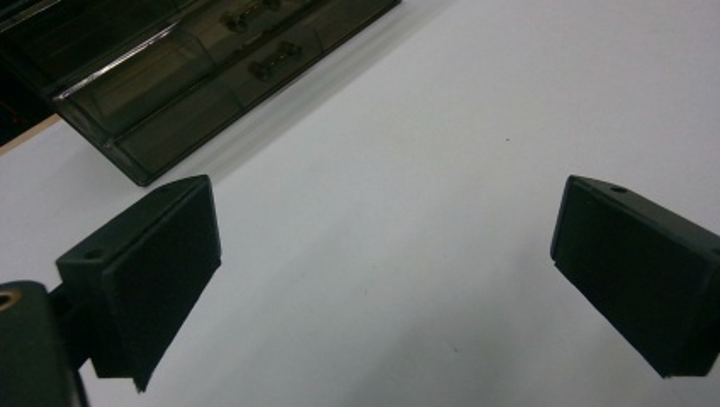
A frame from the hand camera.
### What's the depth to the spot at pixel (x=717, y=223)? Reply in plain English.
About 118 mm.

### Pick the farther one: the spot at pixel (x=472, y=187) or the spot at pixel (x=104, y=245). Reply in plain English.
The spot at pixel (x=472, y=187) is the more distant one.

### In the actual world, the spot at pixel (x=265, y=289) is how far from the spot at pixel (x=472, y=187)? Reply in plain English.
Roughly 98 mm in a straight line.

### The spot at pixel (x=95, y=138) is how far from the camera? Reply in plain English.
Depth: 201 mm.

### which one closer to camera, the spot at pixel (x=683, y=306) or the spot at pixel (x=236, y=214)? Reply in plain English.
The closer one is the spot at pixel (x=683, y=306).

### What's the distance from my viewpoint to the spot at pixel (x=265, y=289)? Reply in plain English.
It's roughly 156 mm from the lens.

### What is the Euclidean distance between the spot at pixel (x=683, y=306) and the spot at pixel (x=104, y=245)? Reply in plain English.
Estimated: 100 mm.

